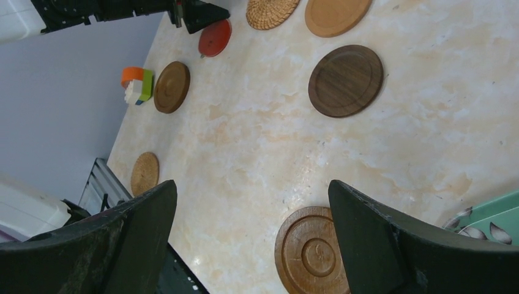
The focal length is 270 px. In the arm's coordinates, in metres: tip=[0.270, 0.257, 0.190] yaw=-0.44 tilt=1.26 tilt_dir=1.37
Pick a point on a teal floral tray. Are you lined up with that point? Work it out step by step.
Teal floral tray: pixel (487, 222)
Going straight down, the gripper lands at: (354, 208)
Error right in the image ≈ 0.109 m
Error up in the image ≈ -0.017 m
Image right, in the arm's axes = (cos(yaw), sin(yaw)) = (cos(-0.44), sin(-0.44)) = (0.905, -0.426)
Image up, in the arm's axes = (-sin(yaw), cos(yaw)) = (0.426, 0.905)
Move = error right · image right + error up · image up = 0.109 · (0.905, -0.426) + (-0.017) · (0.426, 0.905) = (0.091, -0.062) m
Goal = tip + move = (0.270, 0.257) + (0.091, -0.062) = (0.361, 0.195) m
Length of the move = √(0.091² + (-0.062)²) = 0.110 m
Lined up (within 0.02 m)? 0.110 ≥ 0.02, so no
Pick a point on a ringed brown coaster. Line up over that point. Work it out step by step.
Ringed brown coaster: pixel (346, 78)
Going straight down, the gripper lands at: (354, 208)
Error right in the image ≈ 0.013 m (as if seen from straight overhead; perspective puts the point's pixel left of the landing spot)
Error up in the image ≈ 0.149 m
Image right, in the arm's axes = (cos(yaw), sin(yaw)) = (cos(-0.44), sin(-0.44)) = (0.905, -0.426)
Image up, in the arm's axes = (-sin(yaw), cos(yaw)) = (0.426, 0.905)
Move = error right · image right + error up · image up = 0.013 · (0.905, -0.426) + 0.149 · (0.426, 0.905) = (0.075, 0.129) m
Goal = tip + move = (0.270, 0.257) + (0.075, 0.129) = (0.345, 0.386) m
Length of the move = √(0.075² + 0.129²) = 0.149 m
Lined up before moving (within 0.02 m)? 0.149 ≥ 0.02, so no
